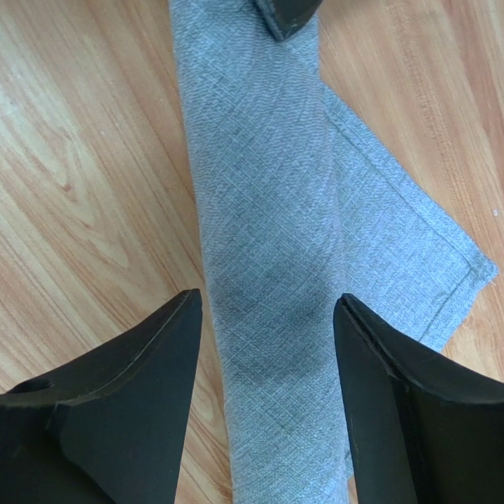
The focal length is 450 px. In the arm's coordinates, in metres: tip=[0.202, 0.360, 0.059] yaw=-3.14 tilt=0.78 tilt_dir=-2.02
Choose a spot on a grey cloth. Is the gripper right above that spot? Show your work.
Grey cloth: at (321, 225)
Spot straight below the gripper: (260, 298)
Gap right in the picture ≈ 0.023 m
Gap up in the picture ≈ 0.024 m
Picture right, in the arm's axes = (cos(yaw), sin(yaw)) = (cos(-3.14), sin(-3.14)) = (-1.000, -0.002)
Picture up, in the arm's axes = (-sin(yaw), cos(yaw)) = (0.002, -1.000)
Move = gap right * picture right + gap up * picture up = 0.023 * (-1.000, -0.002) + 0.024 * (0.002, -1.000) = (-0.023, -0.024) m
Goal = tip + move = (0.202, 0.360) + (-0.023, -0.024) = (0.179, 0.336) m
Length of the move = sqrt((-0.023)^2 + (-0.024)^2) = 0.033 m
Lined up (within 0.02 m)? 0.033 >= 0.02, so no
